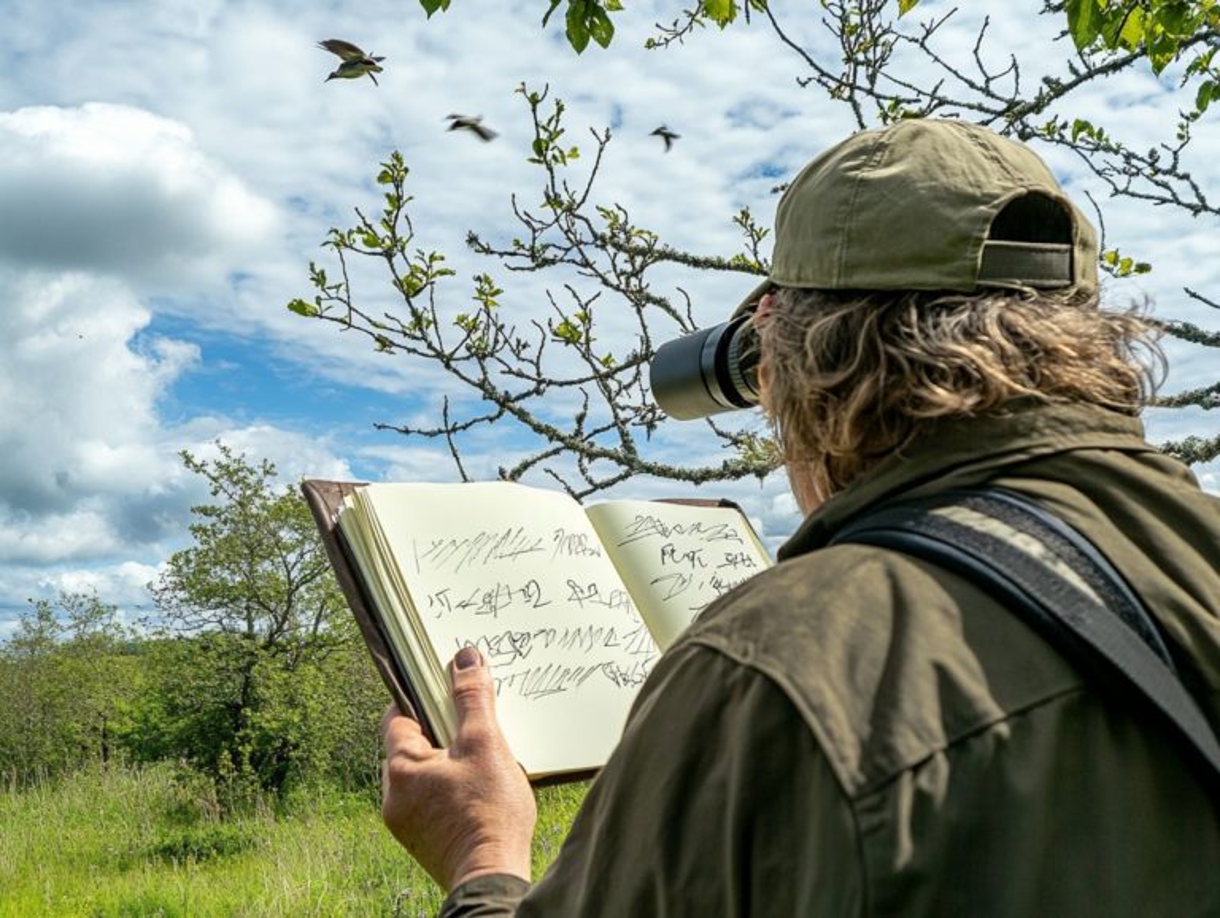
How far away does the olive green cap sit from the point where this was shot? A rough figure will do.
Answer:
102 cm
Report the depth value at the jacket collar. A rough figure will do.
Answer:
97 cm
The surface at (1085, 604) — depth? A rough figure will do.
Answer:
90 cm
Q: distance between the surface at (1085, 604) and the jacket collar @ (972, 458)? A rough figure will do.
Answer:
11 cm
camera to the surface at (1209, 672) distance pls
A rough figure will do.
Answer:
93 cm
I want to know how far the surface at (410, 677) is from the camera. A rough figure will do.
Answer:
126 cm
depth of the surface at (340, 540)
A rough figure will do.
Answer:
132 cm
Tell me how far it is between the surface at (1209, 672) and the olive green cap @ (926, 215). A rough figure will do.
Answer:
29 cm
